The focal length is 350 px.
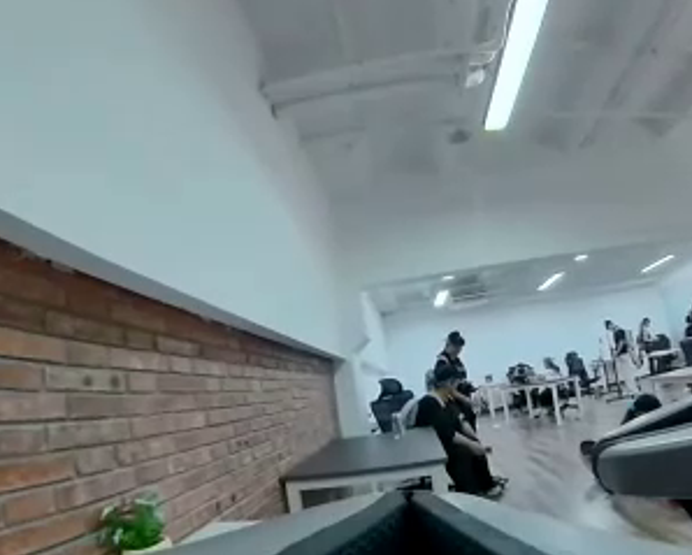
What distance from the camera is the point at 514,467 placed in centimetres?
307.9

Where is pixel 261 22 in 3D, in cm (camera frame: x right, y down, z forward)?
(-59.6, -167.9, 212.1)

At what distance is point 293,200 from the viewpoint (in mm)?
2372

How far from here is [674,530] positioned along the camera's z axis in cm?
111.8

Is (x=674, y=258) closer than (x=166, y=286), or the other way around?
(x=166, y=286)

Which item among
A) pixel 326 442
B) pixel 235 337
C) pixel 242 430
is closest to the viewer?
pixel 242 430

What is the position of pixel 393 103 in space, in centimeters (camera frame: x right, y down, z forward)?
(34.4, -139.7, 269.6)

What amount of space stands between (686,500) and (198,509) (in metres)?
1.214

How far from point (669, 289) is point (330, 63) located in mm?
5561

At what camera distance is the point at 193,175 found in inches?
45.35

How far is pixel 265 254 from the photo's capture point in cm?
169.2

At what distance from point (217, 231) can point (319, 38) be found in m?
1.864

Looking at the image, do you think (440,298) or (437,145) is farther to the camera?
(440,298)

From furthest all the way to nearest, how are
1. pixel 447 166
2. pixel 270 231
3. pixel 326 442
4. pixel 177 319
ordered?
pixel 447 166
pixel 326 442
pixel 270 231
pixel 177 319

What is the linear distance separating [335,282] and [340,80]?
5.816 ft

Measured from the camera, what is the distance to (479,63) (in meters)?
1.879

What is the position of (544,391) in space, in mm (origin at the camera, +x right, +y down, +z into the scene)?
(3106, 1762, 4766)

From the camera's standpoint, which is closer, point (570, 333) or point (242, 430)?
point (242, 430)

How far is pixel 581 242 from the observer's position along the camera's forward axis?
3152 millimetres

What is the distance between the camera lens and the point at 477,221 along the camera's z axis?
338.7cm

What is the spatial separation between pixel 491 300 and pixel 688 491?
536.3cm

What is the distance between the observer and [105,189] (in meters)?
0.736

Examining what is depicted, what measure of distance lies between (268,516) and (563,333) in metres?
5.020
